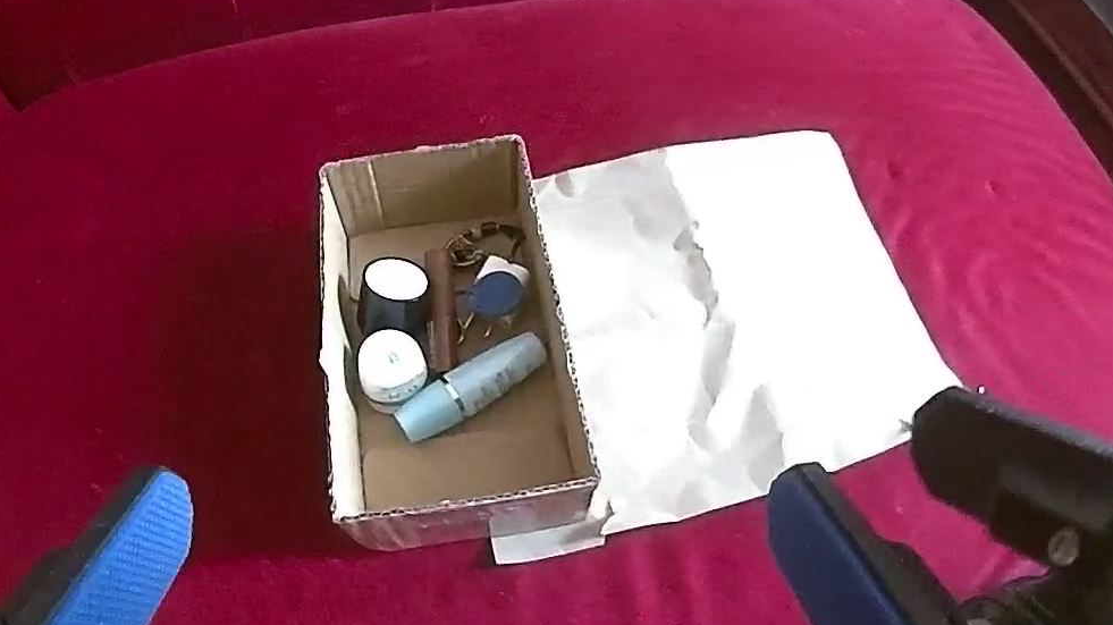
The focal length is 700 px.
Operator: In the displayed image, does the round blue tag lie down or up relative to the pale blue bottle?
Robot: up
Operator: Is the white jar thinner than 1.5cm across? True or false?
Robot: false
